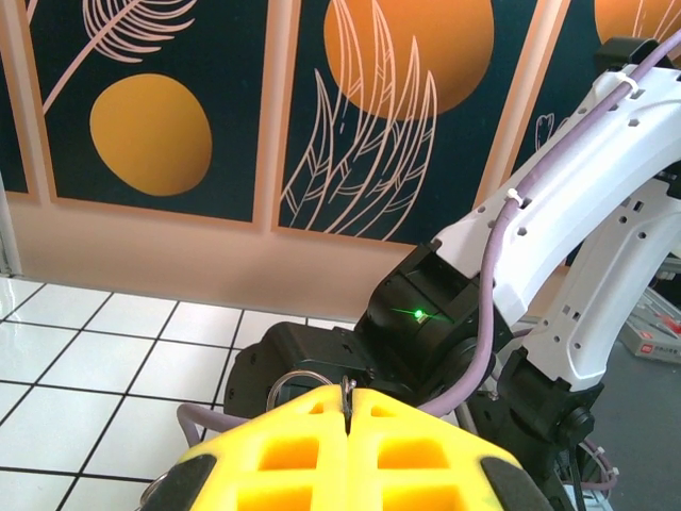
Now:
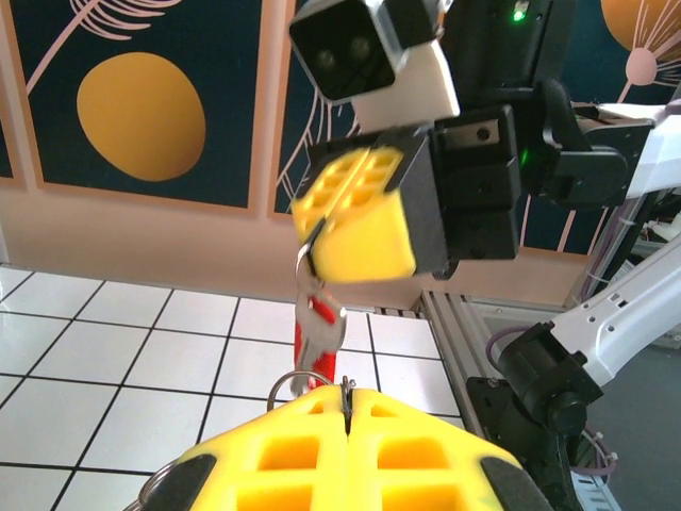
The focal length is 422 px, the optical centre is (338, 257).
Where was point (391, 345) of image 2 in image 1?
hidden
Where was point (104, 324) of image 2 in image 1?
[111, 334]
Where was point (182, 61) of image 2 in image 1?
[190, 81]
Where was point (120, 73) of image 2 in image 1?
[131, 94]
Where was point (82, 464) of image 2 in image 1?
[85, 471]
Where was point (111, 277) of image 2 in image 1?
[119, 289]
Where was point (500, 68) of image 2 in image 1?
moved
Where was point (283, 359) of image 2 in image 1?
hidden
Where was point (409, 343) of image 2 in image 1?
hidden
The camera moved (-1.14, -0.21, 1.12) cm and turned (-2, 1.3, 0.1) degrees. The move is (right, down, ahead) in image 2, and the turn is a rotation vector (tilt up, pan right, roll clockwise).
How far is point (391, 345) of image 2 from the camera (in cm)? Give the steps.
In image 1: hidden, so can't triangulate
Estimated depth ~ 61.3 cm
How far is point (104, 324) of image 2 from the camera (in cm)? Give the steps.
In image 1: (111, 334)
Lens distortion: small
Corrected for the turn = (111, 334) rotated by (2, -1.3, -0.1) degrees = (100, 320)
Disparity in x = 100 - 104 = -4 px, too small to triangulate
Estimated depth ~ 54.6 cm
